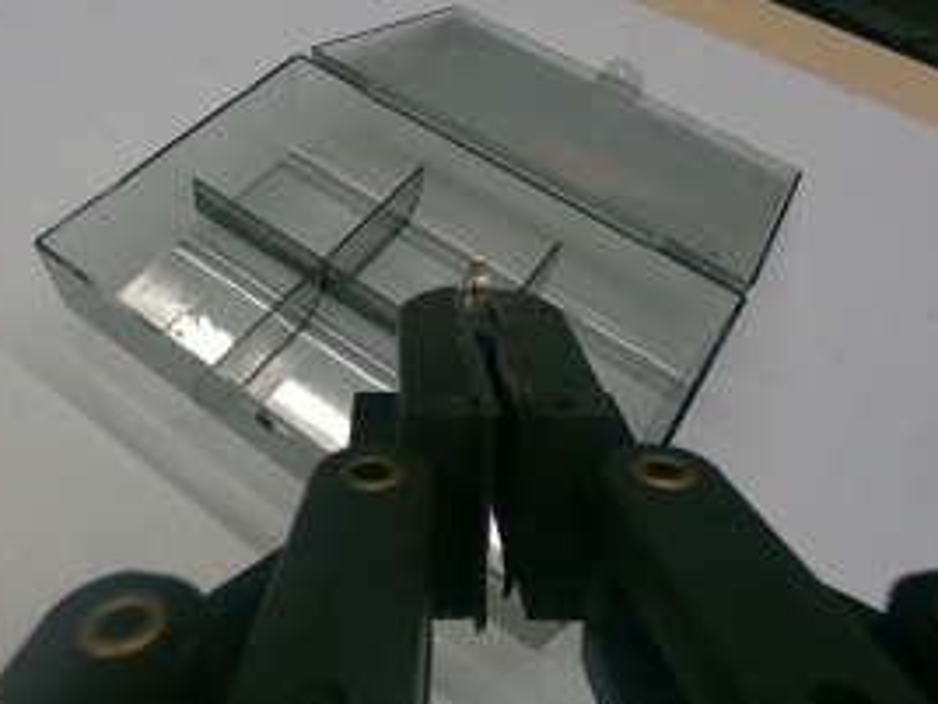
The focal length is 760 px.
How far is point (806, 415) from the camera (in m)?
0.27
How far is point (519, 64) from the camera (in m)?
0.37
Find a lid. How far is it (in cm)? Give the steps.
Location: (638, 162)
Opposite edges: (399, 23), (774, 229)
Size in pixels = √((774 - 399)² + (229 - 23)²) = 428 px
Physical size ≈ 19.3 cm
Distance from the camera = focal length · physical size / size in pixels = 760 · 19.3 / 428 = 34.3 cm
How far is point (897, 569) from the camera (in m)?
0.24
